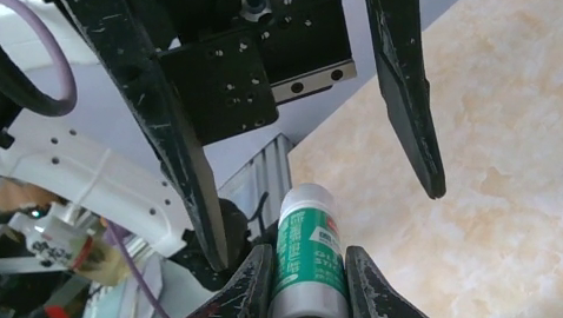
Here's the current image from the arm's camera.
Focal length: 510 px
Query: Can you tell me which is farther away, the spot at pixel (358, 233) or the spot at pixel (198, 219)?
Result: the spot at pixel (358, 233)
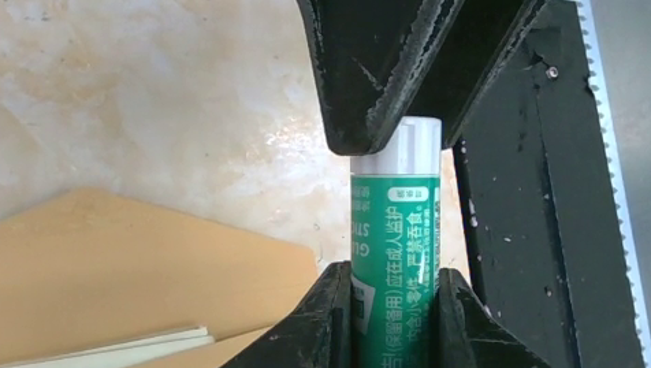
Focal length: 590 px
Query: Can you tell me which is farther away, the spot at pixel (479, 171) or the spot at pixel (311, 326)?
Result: the spot at pixel (479, 171)
